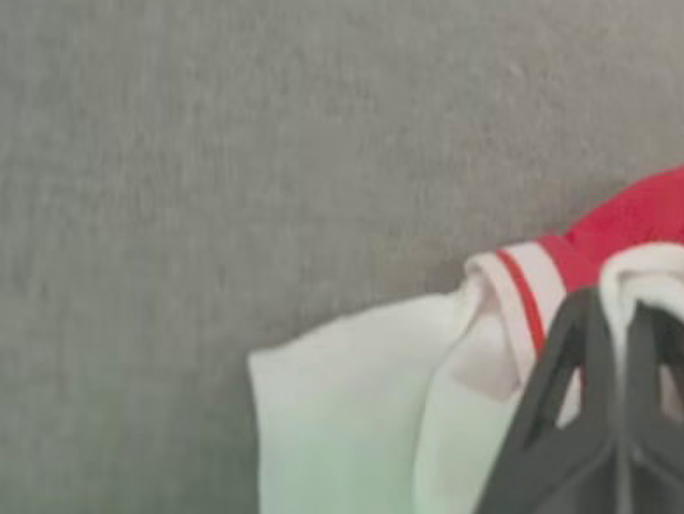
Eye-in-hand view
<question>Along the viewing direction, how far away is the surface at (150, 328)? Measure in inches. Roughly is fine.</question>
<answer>6 inches</answer>
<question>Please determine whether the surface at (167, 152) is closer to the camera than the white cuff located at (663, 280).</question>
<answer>nope</answer>
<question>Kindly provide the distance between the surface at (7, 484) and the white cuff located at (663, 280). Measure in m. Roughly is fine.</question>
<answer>0.10 meters</answer>
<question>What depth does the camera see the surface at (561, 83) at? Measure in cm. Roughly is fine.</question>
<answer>23 centimeters</answer>
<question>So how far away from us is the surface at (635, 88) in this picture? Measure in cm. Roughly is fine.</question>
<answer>25 centimeters</answer>
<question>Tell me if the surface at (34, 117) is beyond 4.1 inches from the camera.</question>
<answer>yep</answer>
